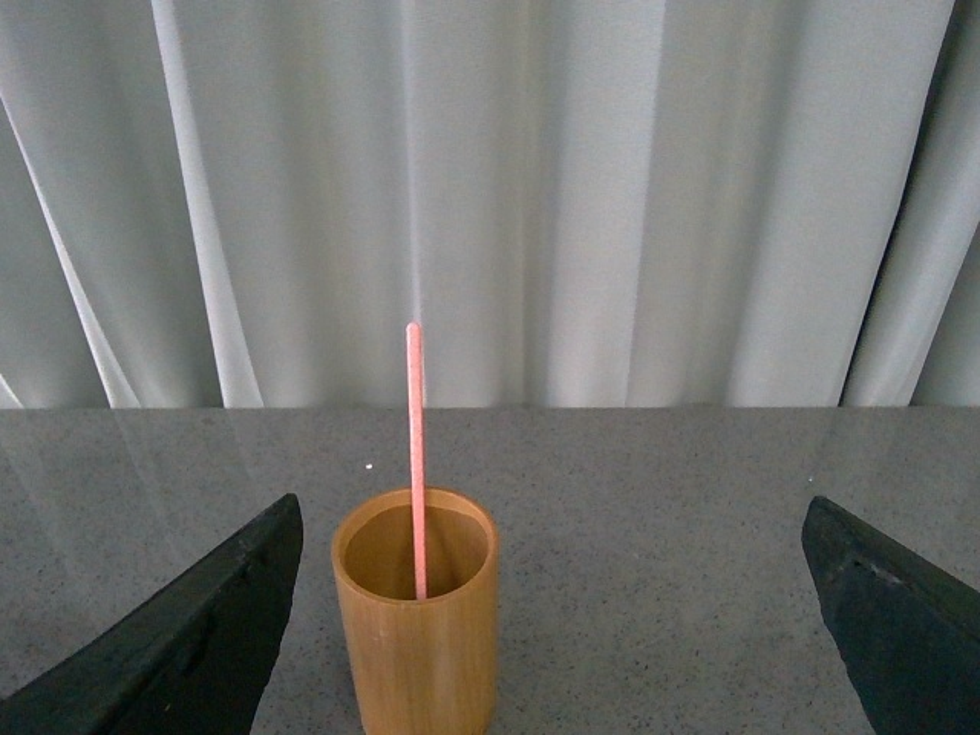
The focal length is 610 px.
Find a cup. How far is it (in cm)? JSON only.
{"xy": [423, 654], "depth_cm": 28.0}
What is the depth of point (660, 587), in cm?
43.4
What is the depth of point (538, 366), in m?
0.640
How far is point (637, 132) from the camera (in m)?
0.494
